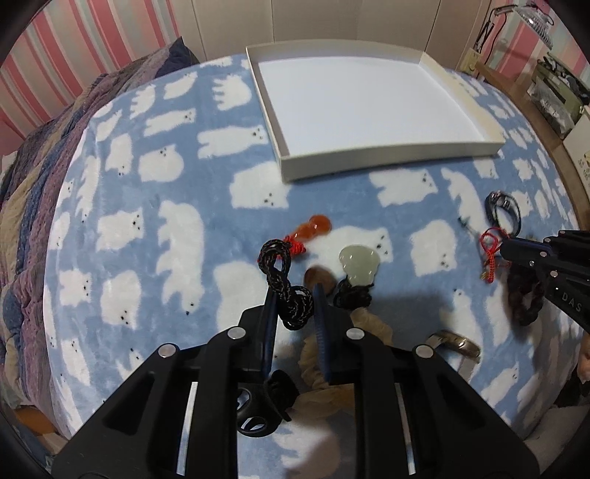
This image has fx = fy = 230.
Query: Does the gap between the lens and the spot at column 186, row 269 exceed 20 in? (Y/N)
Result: N
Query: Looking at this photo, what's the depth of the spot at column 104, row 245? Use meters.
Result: 0.176 m or so.
